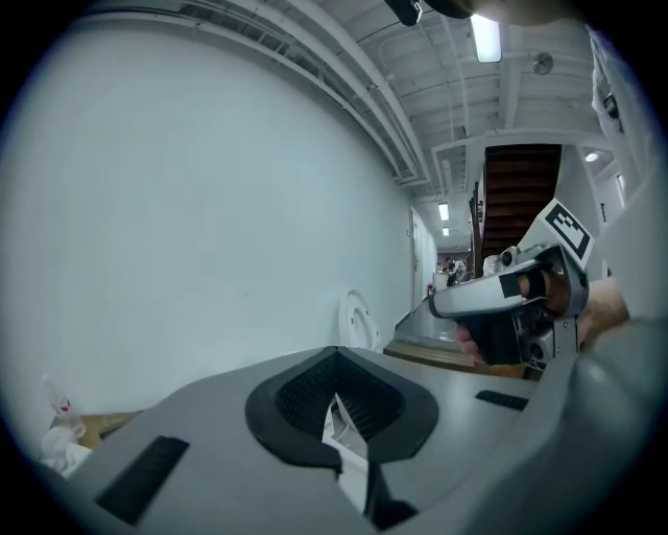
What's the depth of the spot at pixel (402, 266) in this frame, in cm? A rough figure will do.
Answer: ~230 cm
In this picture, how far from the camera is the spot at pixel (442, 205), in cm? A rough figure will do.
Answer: ~302 cm
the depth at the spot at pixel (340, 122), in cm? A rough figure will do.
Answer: ~119 cm
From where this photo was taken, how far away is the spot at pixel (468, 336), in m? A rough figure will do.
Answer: ~0.12 m
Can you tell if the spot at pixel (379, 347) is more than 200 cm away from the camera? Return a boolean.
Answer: false
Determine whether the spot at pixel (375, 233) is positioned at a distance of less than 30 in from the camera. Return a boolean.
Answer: false
